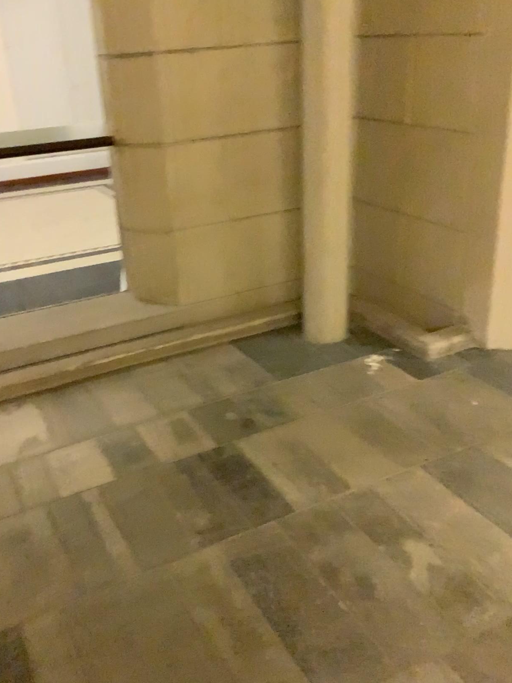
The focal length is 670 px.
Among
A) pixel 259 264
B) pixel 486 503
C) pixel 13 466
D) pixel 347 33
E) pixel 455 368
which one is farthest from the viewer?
pixel 259 264

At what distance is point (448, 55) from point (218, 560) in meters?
2.28

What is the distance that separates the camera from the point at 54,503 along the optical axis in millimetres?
2179

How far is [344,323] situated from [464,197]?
2.78ft

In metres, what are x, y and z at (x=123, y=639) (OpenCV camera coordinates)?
(-0.33, 0.74, 1.69)

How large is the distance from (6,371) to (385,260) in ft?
6.55

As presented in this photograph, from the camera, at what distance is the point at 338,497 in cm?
216

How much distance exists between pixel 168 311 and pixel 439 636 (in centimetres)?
210

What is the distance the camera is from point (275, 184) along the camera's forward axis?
11.2 ft

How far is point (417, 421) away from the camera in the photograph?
100 inches

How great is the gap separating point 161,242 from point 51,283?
1230 mm

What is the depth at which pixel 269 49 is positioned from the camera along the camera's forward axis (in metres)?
3.13

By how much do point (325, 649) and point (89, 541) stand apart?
2.53 feet

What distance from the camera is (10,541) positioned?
202 centimetres

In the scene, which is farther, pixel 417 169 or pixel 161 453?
pixel 417 169

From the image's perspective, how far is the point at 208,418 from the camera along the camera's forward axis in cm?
263

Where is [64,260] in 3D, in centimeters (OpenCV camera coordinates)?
(-131, -55, 452)

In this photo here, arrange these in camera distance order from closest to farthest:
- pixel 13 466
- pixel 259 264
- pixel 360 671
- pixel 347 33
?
pixel 360 671, pixel 13 466, pixel 347 33, pixel 259 264

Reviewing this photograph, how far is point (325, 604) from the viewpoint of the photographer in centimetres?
177

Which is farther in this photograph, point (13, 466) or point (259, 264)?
point (259, 264)

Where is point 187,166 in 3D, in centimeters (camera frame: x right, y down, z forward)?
(-33, -83, 314)

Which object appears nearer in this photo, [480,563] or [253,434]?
[480,563]

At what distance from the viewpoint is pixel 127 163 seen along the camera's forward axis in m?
3.16
